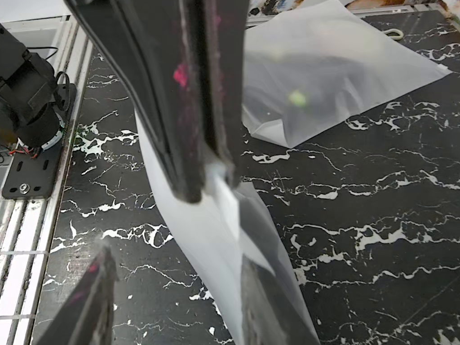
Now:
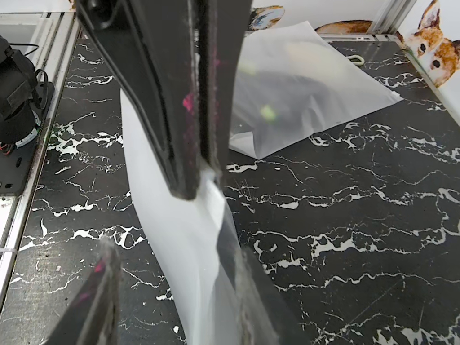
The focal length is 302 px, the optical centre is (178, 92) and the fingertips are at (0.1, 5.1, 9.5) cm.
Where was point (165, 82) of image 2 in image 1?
[150, 50]
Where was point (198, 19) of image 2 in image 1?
out of view
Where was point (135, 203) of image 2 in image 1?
[156, 200]
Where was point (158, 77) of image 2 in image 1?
[140, 44]
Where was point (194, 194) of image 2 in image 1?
[198, 194]
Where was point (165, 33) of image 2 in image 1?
out of view
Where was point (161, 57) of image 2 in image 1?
[141, 17]
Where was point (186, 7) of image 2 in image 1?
out of view
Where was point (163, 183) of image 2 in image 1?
[165, 180]
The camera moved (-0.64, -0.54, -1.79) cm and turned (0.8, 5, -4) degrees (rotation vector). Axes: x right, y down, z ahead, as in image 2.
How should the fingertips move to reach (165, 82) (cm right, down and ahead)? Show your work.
Match in image 1: (150, 50)
Lens distortion: small
Corrected for the turn = (150, 50) rotated by (-0.8, -5, 4) degrees = (126, 51)
Shift in x = 126 − 165 = -39 px
Pixels from centre = 126 − 178 = -52 px
Depth = (focal length × move right − pixels from centre × move ahead) ÷ shift = (302 × (-0.64) − (-52) × (-1.79)) ÷ (-39) = (-193.28 − 93.08) ÷ (-39) = -286.36 ÷ (-39) = 7.3 cm
Right of the camera = (x − centre x) × depth ÷ focal length = (165 − 178) × 7.3 ÷ 302 = -0.3 cm
Down from the camera = (y − centre y) × depth ÷ focal length = (82 − 92) × 7.3 ÷ 302 = -0.2 cm
Offset = (right, down, depth) − fingertips = (-0.3, -0.2, 7.3) − (0.1, 5.1, 9.5) = (-0.4, -5.3, -2.2) cm
Would the fingertips close on that exact spot? no
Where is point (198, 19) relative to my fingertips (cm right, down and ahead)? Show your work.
Match in image 1: out of view, so can't triangulate
Depth by eye ≈ 8.7 cm
Right of the camera = (x − centre x) × depth ÷ focal length = (198 − 178) × 8.7 ÷ 302 = 0.6 cm
Down from the camera = (y − centre y) × depth ÷ focal length = (19 − 92) × 8.7 ÷ 302 = -2.1 cm
Offset = (right, down, depth) − fingertips = (0.6, -2.1, 8.7) − (0.1, 5.1, 9.5) = (0.5, -7.2, -0.8) cm
Would the fingertips close on that exact spot? no
